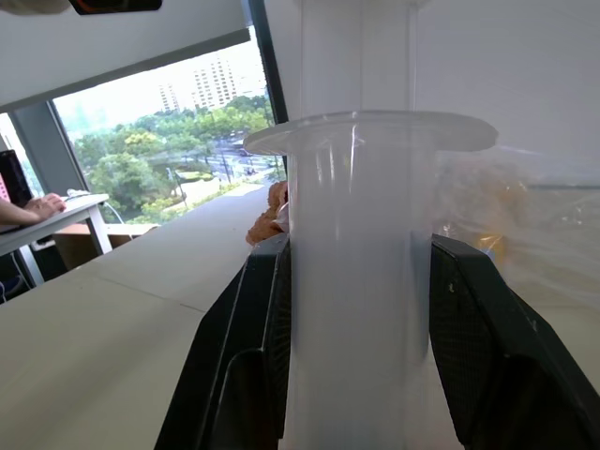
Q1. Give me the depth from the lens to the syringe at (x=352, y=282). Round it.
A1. 8 centimetres.

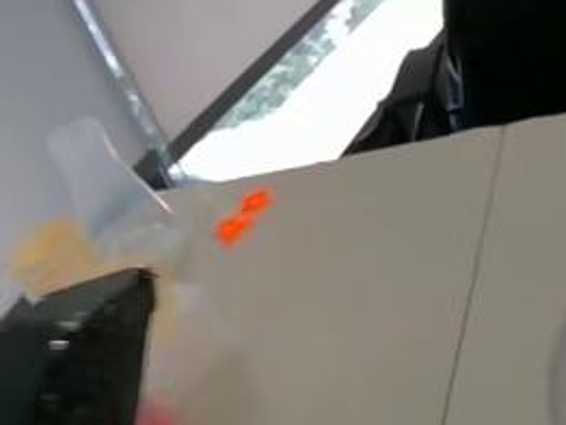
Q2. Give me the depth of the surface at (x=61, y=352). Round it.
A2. 8 centimetres.

